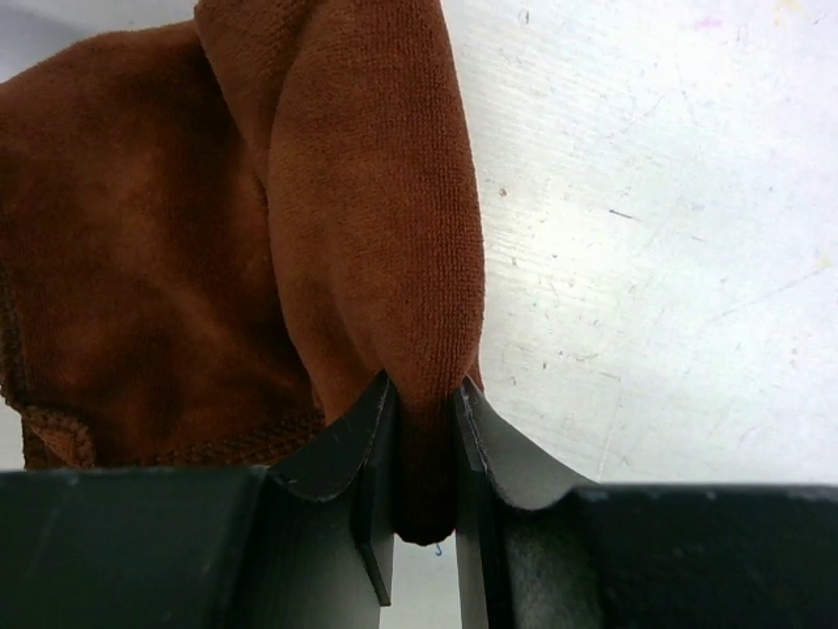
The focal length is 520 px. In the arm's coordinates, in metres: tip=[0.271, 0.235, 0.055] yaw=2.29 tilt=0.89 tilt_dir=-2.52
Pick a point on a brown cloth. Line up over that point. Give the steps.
Brown cloth: pixel (240, 215)
Spot straight below the gripper: (424, 384)
Gap right in the picture ≈ -0.057 m
Gap up in the picture ≈ 0.052 m
Picture right, in the arm's axes = (cos(yaw), sin(yaw)) = (cos(2.29), sin(2.29)) = (-0.659, 0.752)
Picture up, in the arm's axes = (-sin(yaw), cos(yaw)) = (-0.752, -0.659)
Move = gap right × picture right + gap up × picture up = -0.057 × (-0.659, 0.752) + 0.052 × (-0.752, -0.659) = (-0.002, -0.077) m
New position = tip + move = (0.271, 0.235) + (-0.002, -0.077) = (0.269, 0.158) m
Distance to move = √((-0.002)² + (-0.077)²) = 0.077 m
Lined up before moving (within 0.02 m)? 0.077 ≥ 0.02, so no
